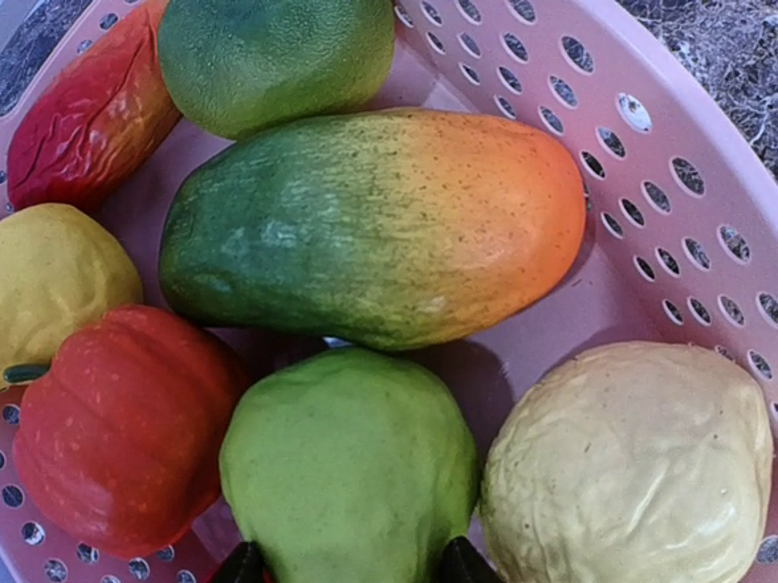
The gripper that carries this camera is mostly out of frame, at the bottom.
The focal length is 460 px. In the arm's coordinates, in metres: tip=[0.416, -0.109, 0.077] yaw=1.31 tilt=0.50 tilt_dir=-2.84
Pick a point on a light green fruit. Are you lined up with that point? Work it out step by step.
Light green fruit: at (349, 464)
Where the gripper would land: (353, 561)
Error right in the picture: about 0.001 m
Error up in the picture: about 0.026 m
Picture right, in the arm's axes = (cos(yaw), sin(yaw)) = (cos(1.31), sin(1.31)) = (0.258, 0.966)
Picture up, in the arm's axes = (-sin(yaw), cos(yaw)) = (-0.966, 0.258)
Move = error right * picture right + error up * picture up = 0.001 * (0.258, 0.966) + 0.026 * (-0.966, 0.258) = (-0.025, 0.008) m
Target = tip + move = (0.416, -0.109) + (-0.025, 0.008) = (0.391, -0.101) m
Distance to move = sqrt((-0.025)^2 + 0.008^2) = 0.026 m
Lined up (within 0.02 m)? 0.026 >= 0.02, so no
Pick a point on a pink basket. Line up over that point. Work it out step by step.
Pink basket: at (676, 268)
Where the gripper would land: (353, 561)
Error right in the picture: about 0.076 m
Error up in the picture: about 0.065 m
Picture right, in the arm's axes = (cos(yaw), sin(yaw)) = (cos(1.31), sin(1.31)) = (0.258, 0.966)
Picture up, in the arm's axes = (-sin(yaw), cos(yaw)) = (-0.966, 0.258)
Move = error right * picture right + error up * picture up = 0.076 * (0.258, 0.966) + 0.065 * (-0.966, 0.258) = (-0.043, 0.090) m
Target = tip + move = (0.416, -0.109) + (-0.043, 0.090) = (0.373, -0.019) m
Distance to move = sqrt((-0.043)^2 + 0.090^2) = 0.100 m
Lined up to begin with (within 0.02 m)? 0.100 >= 0.02, so no
